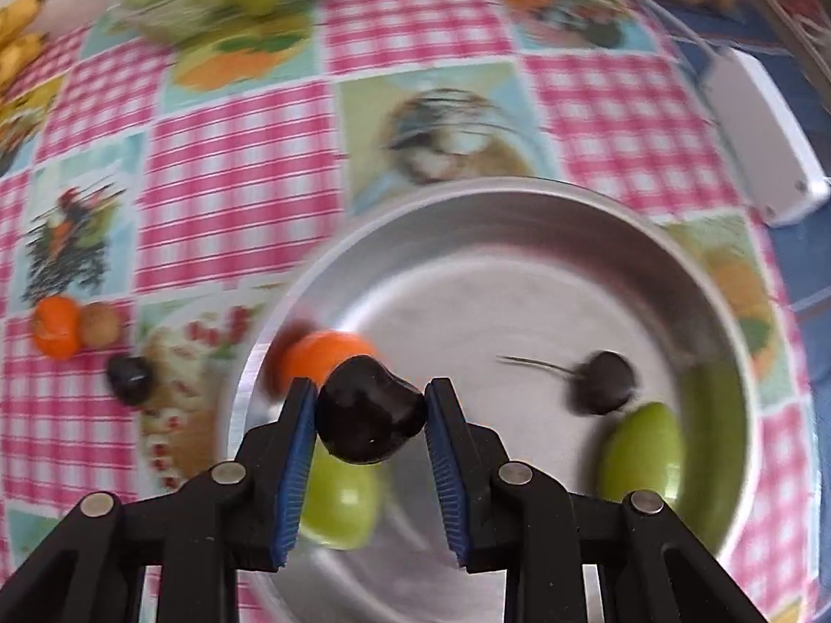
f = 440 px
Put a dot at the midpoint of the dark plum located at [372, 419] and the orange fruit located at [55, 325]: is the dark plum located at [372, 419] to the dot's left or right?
right
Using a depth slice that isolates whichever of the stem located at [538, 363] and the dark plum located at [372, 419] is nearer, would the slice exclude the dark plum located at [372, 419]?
no
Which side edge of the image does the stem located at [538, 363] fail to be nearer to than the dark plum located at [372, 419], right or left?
left
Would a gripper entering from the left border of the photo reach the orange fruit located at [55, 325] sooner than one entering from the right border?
yes
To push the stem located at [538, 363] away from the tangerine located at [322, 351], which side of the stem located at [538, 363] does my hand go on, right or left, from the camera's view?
left
